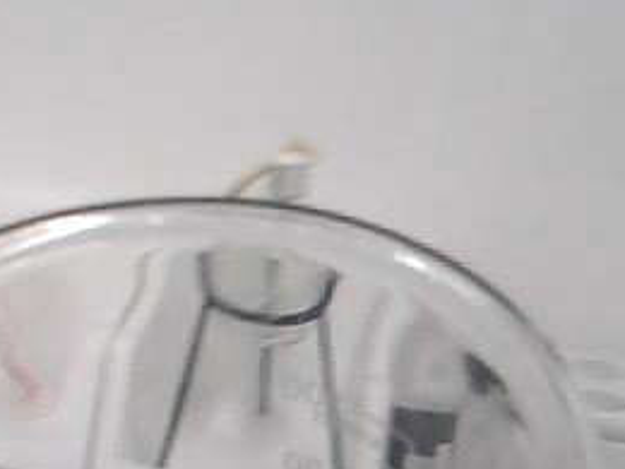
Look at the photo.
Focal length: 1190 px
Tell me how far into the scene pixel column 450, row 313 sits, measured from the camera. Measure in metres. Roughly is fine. 0.11 m
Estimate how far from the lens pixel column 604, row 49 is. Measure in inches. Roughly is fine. 28 in
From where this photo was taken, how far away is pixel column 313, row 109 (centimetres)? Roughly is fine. 74 cm
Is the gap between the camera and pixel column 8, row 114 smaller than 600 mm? Nope
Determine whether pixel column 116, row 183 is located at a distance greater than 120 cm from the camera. Nope
